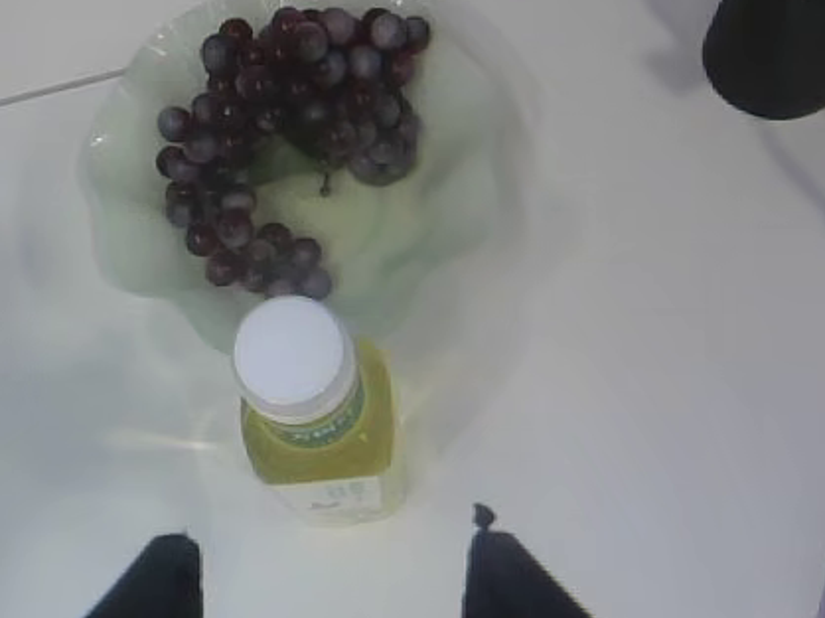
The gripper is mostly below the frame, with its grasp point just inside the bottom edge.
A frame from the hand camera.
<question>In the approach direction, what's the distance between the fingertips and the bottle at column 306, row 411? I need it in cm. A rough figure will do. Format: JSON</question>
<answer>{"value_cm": 19}</answer>
